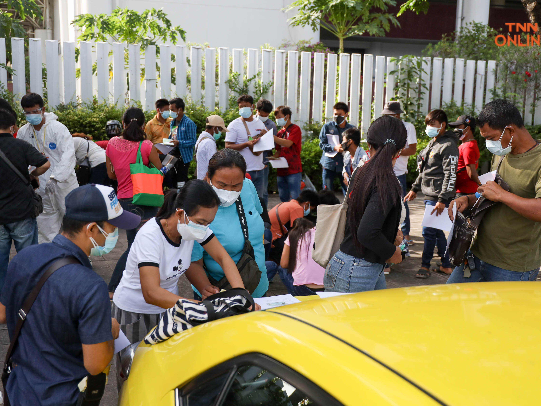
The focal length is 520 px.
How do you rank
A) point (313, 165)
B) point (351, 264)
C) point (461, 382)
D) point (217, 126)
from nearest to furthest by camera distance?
point (461, 382)
point (351, 264)
point (217, 126)
point (313, 165)

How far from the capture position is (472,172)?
5.50m

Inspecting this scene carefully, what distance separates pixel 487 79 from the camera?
40.7 ft

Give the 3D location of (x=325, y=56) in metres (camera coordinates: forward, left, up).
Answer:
(11.67, -1.23, 3.29)

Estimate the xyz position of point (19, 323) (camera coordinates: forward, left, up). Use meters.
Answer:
(2.03, 1.00, -0.48)

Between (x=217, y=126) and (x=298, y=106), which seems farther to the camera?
(x=298, y=106)

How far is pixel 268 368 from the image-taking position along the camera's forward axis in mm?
1527

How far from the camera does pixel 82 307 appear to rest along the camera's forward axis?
195 centimetres

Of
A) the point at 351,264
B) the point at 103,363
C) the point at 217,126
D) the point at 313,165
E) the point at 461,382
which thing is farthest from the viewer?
the point at 313,165

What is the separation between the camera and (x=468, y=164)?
5.60 m

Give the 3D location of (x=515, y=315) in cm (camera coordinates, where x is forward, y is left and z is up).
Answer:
(165, -77, -35)

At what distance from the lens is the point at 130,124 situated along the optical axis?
16.9 feet

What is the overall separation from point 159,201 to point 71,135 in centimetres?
151

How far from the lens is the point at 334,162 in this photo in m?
7.64

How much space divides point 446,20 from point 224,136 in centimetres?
1446

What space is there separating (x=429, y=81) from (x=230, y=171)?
10.0 m

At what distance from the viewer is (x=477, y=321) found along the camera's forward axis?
1591 mm

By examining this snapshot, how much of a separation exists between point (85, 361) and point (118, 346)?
0.30 meters

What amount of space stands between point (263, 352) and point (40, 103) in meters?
4.52

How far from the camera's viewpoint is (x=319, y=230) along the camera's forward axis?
3.14 meters

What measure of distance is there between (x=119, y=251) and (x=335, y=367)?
5711 mm

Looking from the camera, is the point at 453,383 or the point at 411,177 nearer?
the point at 453,383

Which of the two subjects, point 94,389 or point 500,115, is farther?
point 500,115
